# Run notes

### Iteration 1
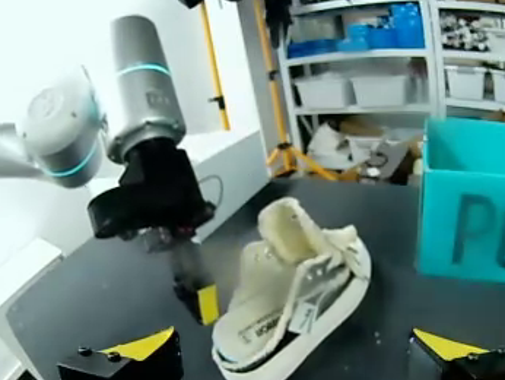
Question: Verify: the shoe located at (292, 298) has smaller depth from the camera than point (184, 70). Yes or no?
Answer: yes

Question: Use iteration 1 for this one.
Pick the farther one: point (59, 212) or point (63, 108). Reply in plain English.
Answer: The more distant is point (59, 212).


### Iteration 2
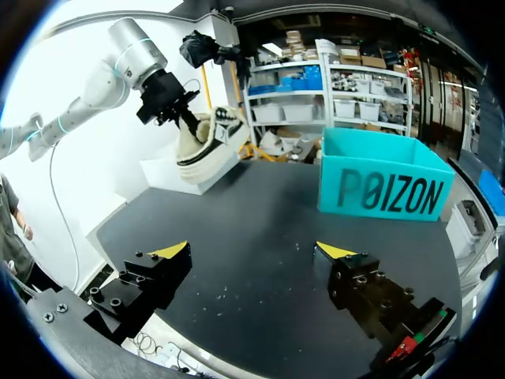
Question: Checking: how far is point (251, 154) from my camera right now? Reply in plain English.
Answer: Around 2515 mm.

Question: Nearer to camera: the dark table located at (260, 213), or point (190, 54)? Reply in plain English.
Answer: It's the dark table located at (260, 213).

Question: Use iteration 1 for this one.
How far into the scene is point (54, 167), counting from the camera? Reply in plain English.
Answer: That's 335 mm.


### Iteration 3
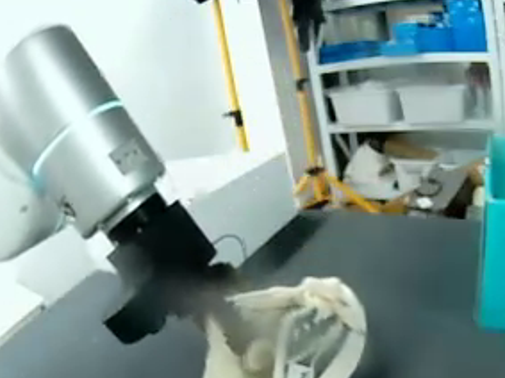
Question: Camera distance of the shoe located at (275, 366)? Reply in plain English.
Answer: The camera is 290 mm from the shoe located at (275, 366).

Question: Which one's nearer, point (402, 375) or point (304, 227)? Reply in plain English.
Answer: Pretty sure it's point (402, 375).

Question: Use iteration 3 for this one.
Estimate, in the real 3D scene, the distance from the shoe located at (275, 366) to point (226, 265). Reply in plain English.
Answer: About 97 mm apart.

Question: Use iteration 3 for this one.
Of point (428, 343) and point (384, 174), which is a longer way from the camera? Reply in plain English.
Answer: The farther one is point (384, 174).

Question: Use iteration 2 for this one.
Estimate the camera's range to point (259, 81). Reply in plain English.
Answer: I'd estimate 2367 mm.

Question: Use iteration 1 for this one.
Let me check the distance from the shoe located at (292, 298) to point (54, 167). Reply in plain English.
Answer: That's roughly 328 mm.

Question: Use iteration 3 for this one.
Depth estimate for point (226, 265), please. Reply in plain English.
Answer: The depth is 324 mm.

